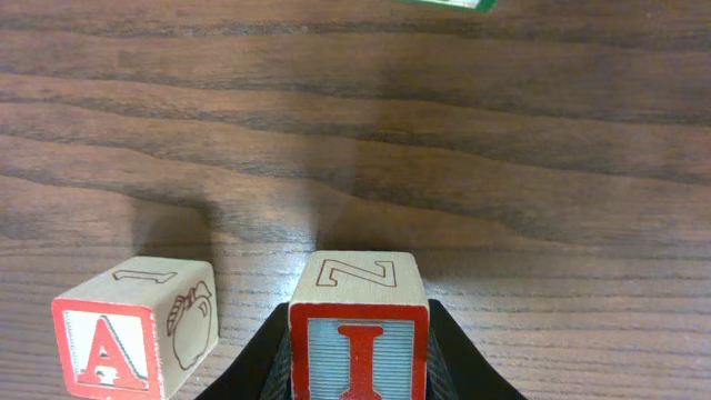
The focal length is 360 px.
- Can you measure the cube at 134,327 to the spot at 191,345?
(A) 9.5 cm
(B) 2.1 cm
(C) 4.4 cm
(D) 1.0 cm
- (B)
- Can you measure the spot at 399,258 to the spot at 401,209?
- 1.5 cm
- Can you measure the spot at 248,293 to the spot at 157,320?
(A) 1.7 cm
(B) 3.2 cm
- (B)
